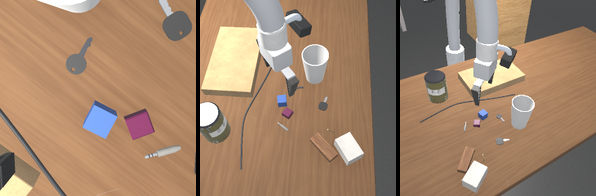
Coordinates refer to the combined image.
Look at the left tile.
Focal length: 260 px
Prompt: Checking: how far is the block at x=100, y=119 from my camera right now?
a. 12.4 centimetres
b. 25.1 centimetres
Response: b

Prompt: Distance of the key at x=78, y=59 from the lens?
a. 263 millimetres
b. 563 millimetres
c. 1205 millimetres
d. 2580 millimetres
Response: a

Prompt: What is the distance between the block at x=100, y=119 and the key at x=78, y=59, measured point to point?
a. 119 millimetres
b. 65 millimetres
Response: b

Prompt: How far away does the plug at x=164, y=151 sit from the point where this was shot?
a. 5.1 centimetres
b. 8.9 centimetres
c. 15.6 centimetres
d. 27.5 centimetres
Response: d

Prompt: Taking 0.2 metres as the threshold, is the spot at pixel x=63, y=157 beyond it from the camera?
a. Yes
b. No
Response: a

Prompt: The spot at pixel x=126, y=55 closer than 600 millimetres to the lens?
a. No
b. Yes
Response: b

